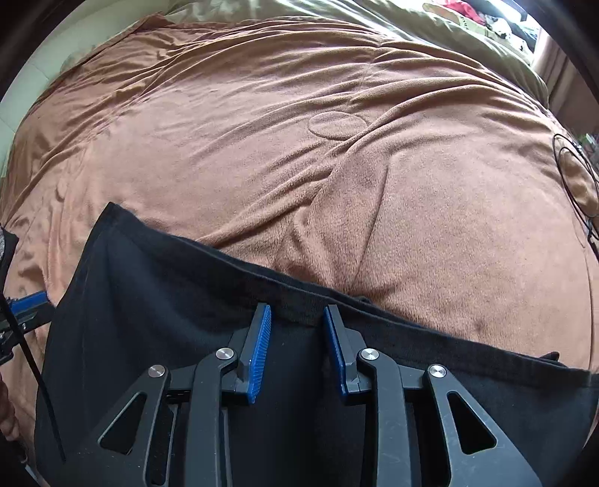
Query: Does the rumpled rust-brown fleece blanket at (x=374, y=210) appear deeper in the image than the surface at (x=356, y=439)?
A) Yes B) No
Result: A)
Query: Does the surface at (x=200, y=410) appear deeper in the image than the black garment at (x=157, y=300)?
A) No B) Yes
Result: A)
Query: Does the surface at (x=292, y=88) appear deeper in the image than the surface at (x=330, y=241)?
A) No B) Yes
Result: B)
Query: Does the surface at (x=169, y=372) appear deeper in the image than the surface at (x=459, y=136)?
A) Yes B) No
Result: B)
